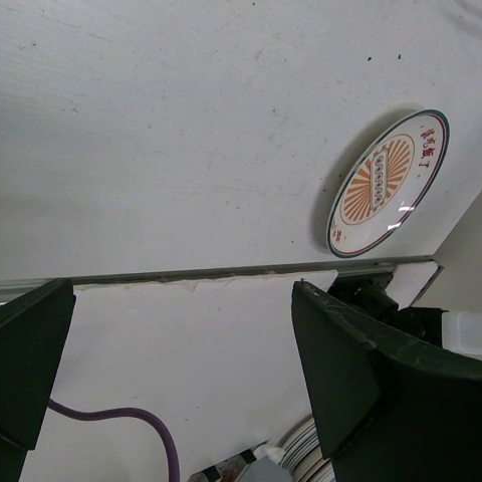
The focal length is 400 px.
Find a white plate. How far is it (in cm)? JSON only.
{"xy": [384, 188], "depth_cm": 51.0}
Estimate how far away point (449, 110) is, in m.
0.49
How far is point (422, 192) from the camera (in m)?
0.54
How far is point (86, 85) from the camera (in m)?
0.24
